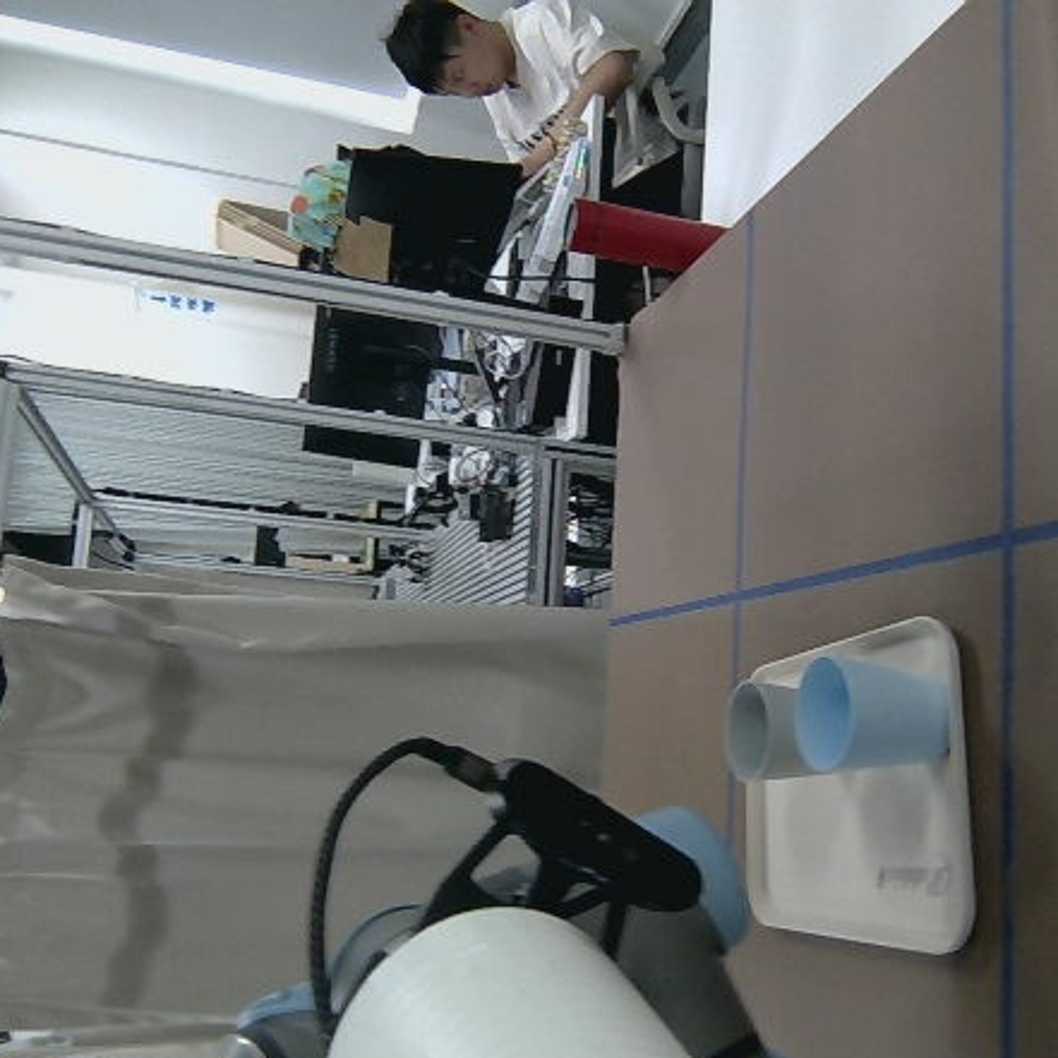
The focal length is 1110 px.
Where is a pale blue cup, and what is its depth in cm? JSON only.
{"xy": [862, 713], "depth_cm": 70.3}
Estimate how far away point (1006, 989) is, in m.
0.66
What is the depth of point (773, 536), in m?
1.01
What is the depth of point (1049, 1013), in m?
0.62
